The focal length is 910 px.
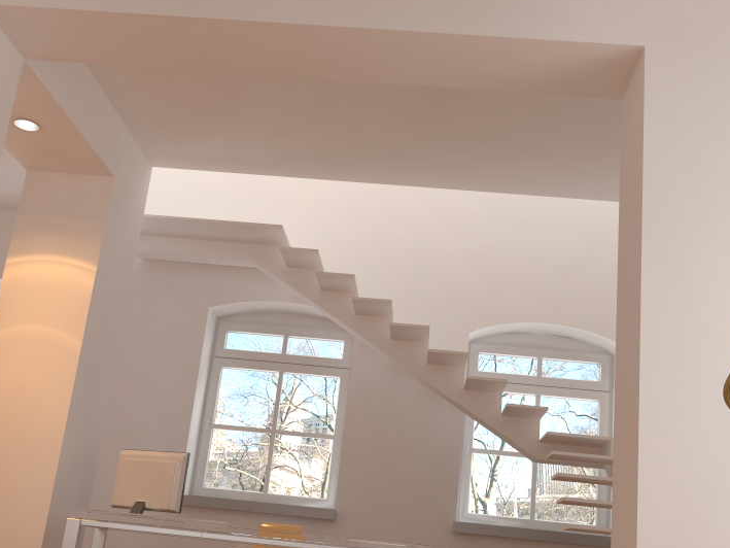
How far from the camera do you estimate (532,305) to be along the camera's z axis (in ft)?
25.9

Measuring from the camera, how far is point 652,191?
396 cm

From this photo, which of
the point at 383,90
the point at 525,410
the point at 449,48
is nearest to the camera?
the point at 449,48

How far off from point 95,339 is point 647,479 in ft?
13.1

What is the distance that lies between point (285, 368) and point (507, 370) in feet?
9.23

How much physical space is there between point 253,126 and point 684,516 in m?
3.94

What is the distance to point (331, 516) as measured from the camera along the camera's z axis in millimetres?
7367

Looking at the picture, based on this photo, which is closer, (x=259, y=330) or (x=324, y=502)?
(x=324, y=502)

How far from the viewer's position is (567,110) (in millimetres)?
5630

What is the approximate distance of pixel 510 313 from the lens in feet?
25.9

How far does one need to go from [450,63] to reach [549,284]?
12.5 feet

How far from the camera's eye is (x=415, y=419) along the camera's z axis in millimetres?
7653

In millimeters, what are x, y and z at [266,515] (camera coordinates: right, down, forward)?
(-811, 1982, 7476)

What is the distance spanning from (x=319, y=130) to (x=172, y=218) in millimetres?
1575

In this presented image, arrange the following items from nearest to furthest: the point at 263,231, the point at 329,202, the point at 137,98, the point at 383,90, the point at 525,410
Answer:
1. the point at 383,90
2. the point at 137,98
3. the point at 525,410
4. the point at 263,231
5. the point at 329,202

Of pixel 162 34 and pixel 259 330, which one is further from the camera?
pixel 259 330

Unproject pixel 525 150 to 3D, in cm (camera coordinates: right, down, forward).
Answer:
(109, -84, 622)

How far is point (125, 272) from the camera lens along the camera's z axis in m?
6.73

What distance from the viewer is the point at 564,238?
8.07 meters

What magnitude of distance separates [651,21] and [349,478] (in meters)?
4.61

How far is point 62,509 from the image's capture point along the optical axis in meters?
5.90

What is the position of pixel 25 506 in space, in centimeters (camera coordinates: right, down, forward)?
(-212, 145, 570)

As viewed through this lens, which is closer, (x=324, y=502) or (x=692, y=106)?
(x=692, y=106)
